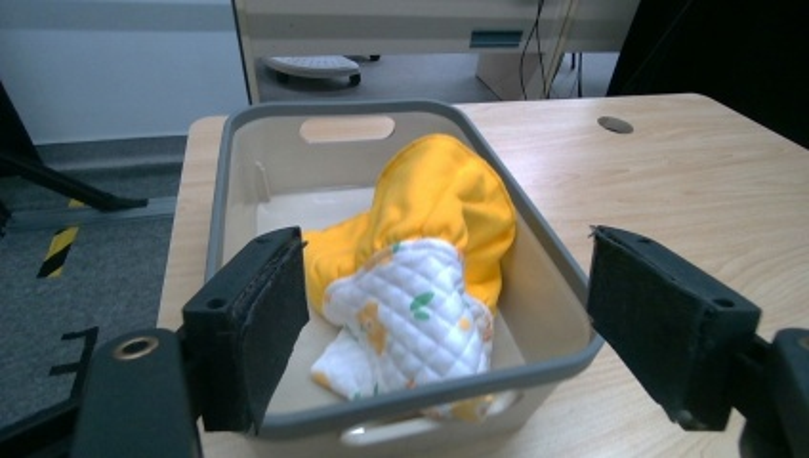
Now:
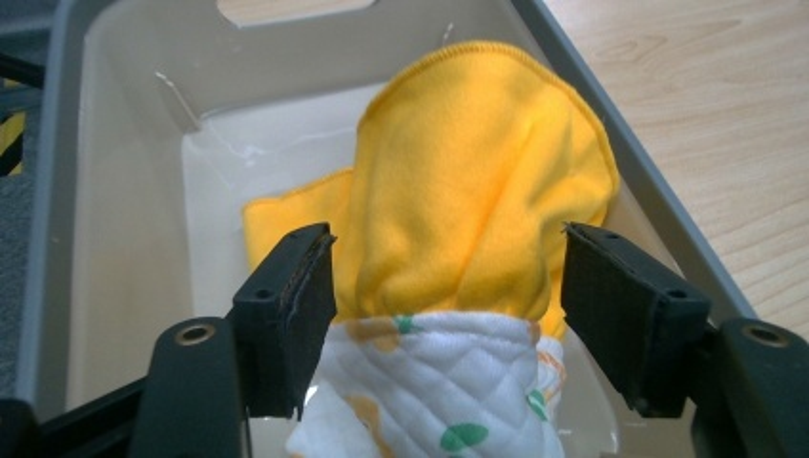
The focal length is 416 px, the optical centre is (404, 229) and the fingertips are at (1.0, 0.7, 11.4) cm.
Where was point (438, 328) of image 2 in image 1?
[412, 247]
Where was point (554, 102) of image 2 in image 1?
[474, 165]
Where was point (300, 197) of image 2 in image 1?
[335, 229]
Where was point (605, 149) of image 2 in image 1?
[504, 193]
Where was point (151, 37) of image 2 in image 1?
[261, 141]
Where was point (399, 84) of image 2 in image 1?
[400, 155]
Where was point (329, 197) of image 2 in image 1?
[354, 227]
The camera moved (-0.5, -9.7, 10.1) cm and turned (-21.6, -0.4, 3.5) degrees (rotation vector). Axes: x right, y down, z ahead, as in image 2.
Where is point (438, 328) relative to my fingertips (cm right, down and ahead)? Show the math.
Same point in image 1: (412, 247)
Lens distortion: small
Without the rotation = (412, 247) rotated by (21.6, 0.4, -3.5) degrees = (412, 84)
Disparity in y = 84 - 328 = -244 px
Pixels from centre = 84 - 229 = -145 px
Depth = (focal length × move down - pixels from centre × move ahead) / disparity = (416 × (-9.7) - (-145) × 10.1) / (-244) = (-4035.2 - (-1464.5)) / (-244) = -2570.7 / (-244) = 10.5 cm
Right of the camera = (x - centre x) × depth / focal length = (438 - 404) × 10.5 / 416 = 0.9 cm
Down from the camera = (y - centre y) × depth / focal length = (328 - 229) × 10.5 / 416 = 2.5 cm
From the fingertips = (right, down, depth) - fingertips = (0.9, 2.5, 10.5) - (1.0, 0.7, 11.4) = (-0.1, 1.8, -0.9) cm
Between the fingers? maybe
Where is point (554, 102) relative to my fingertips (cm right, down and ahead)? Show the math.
Same point in image 1: (474, 165)
Lens distortion: small
Without the rotation = (474, 165) rotated by (21.6, 0.4, -3.5) degrees = (478, -20)
Disparity in y = -20 - 102 = -122 px
Pixels from centre = -20 - 229 = -249 px
Depth = (focal length × move down - pixels from centre × move ahead) / disparity = (416 × (-9.7) - (-249) × 10.1) / (-122) = (-4035.2 - (-2514.9)) / (-122) = -1520.3 / (-122) = 12.5 cm
Right of the camera = (x - centre x) × depth / focal length = (554 - 404) × 12.5 / 416 = 4.5 cm
Down from the camera = (y - centre y) × depth / focal length = (102 - 229) × 12.5 / 416 = -3.8 cm
From the fingertips = (right, down, depth) - fingertips = (4.5, -3.8, 12.5) - (1.0, 0.7, 11.4) = (3.5, -4.5, 1.1) cm
Between the fingers? no
